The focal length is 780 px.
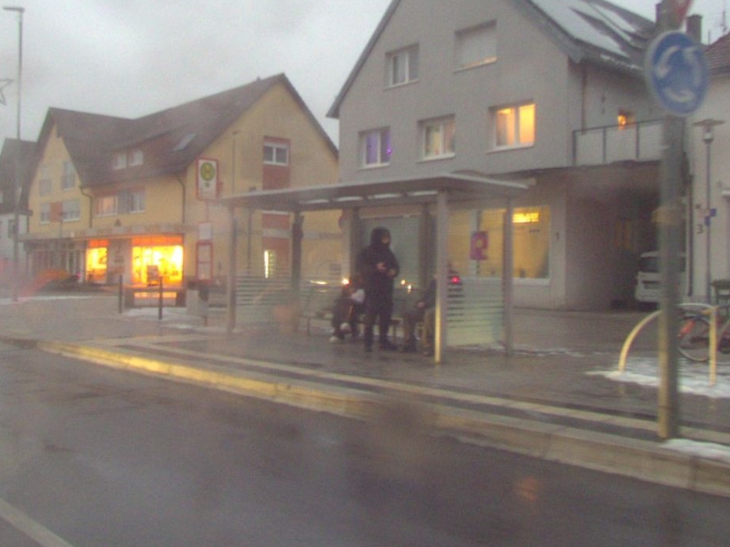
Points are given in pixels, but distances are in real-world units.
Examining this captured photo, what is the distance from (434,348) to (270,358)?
2360mm

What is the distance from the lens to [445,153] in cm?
2736

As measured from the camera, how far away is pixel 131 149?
46.0 m

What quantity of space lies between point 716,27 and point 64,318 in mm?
14625

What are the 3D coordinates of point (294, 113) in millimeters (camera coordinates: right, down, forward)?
(-4232, -9194, 45794)

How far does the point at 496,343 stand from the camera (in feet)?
36.0

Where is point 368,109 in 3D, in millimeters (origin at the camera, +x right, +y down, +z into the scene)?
(80, -6009, 29563)

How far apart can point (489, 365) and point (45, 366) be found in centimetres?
581

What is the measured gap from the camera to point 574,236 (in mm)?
23897

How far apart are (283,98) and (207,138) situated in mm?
5472

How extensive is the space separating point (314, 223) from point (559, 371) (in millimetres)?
38251

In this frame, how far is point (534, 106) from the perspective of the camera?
24283 millimetres

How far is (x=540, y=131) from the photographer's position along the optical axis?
24.2 metres

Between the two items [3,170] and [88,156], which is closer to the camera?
[88,156]

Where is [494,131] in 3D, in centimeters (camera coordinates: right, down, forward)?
(409, -445, 2569)

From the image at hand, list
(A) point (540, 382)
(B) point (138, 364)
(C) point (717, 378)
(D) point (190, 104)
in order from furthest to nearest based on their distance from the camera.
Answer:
1. (D) point (190, 104)
2. (B) point (138, 364)
3. (C) point (717, 378)
4. (A) point (540, 382)

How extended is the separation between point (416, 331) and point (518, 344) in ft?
4.52

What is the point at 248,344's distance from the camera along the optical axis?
1175 centimetres

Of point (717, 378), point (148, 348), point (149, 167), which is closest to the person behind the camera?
point (717, 378)

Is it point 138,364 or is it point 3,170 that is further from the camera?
point 3,170

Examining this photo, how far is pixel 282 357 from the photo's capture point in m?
10.0

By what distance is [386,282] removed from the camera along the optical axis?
437 inches
